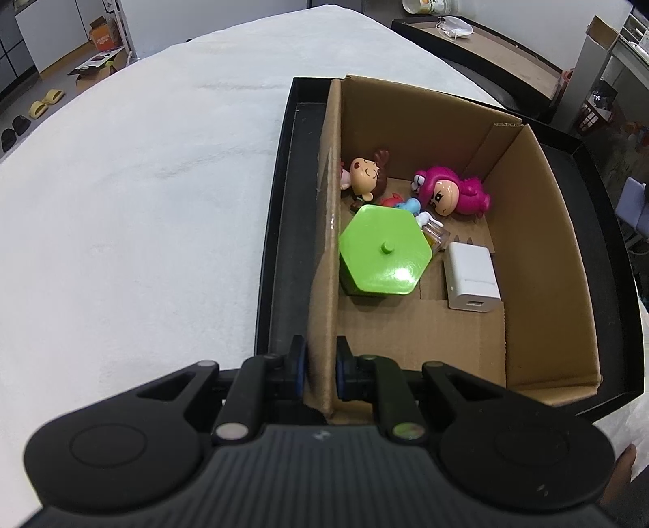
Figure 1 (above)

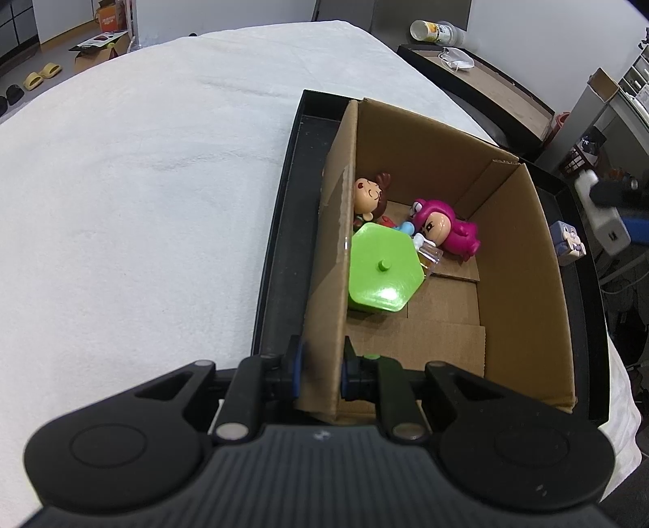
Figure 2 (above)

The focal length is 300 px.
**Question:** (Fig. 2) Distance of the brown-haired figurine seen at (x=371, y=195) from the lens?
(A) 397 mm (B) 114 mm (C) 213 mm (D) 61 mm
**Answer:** (C) 213 mm

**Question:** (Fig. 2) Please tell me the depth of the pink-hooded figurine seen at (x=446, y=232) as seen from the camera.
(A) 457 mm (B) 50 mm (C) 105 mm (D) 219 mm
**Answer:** (D) 219 mm

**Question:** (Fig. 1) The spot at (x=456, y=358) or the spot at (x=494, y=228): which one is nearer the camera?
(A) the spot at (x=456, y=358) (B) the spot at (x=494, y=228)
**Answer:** (A) the spot at (x=456, y=358)

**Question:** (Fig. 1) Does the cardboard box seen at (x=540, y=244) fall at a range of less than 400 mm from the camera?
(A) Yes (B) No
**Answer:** (A) Yes

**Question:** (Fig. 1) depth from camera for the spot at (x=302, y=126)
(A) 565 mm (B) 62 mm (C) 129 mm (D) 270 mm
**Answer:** (D) 270 mm

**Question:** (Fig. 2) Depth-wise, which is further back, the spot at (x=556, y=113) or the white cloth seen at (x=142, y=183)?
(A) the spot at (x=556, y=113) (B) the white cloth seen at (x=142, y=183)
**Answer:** (A) the spot at (x=556, y=113)

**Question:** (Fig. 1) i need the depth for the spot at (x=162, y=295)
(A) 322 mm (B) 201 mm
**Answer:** (B) 201 mm

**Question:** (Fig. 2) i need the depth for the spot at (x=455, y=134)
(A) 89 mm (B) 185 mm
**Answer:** (B) 185 mm

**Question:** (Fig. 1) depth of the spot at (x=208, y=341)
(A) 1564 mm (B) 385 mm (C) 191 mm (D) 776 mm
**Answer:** (C) 191 mm

